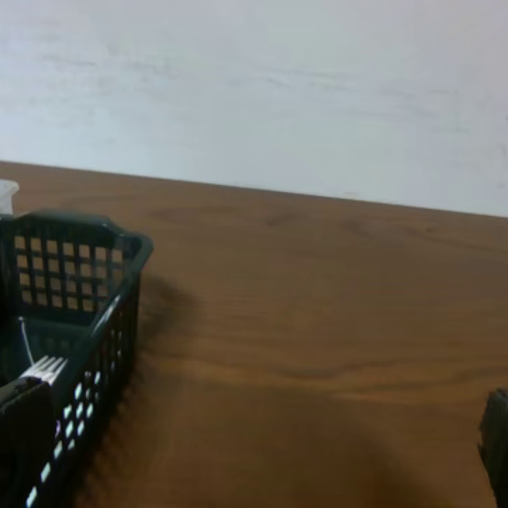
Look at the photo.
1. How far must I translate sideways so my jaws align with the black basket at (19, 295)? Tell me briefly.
For the black basket: 0.18 m to the left.
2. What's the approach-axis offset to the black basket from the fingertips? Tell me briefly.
Looks like 0.22 m.
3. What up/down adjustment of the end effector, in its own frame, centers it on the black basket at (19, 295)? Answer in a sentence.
It's 0.10 m down in the gripper's frame.
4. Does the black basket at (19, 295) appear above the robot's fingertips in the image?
Yes.
